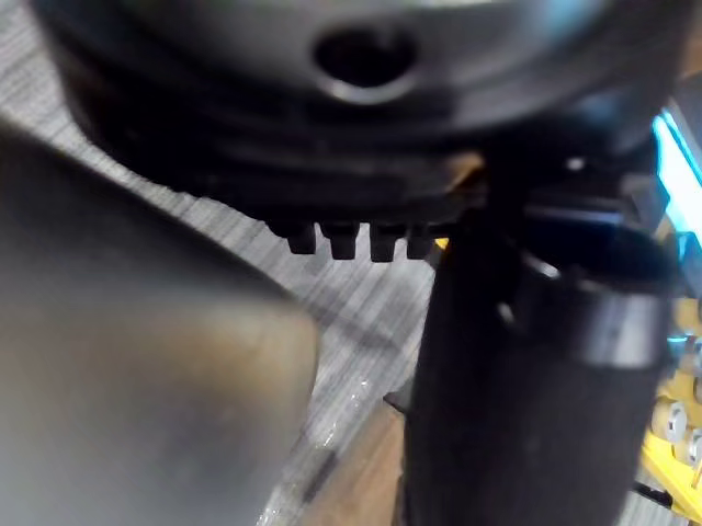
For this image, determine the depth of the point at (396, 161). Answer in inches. The depth is 2.0 inches.
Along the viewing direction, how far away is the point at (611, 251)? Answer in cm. 4.4 centimetres from the camera.
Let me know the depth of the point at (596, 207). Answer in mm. I'd estimate 46 millimetres.
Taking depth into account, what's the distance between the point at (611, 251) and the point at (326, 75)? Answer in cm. Roughly 4.4 centimetres in a straight line.
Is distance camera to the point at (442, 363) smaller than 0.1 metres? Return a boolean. true
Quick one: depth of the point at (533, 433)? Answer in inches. It's roughly 1.8 inches from the lens.
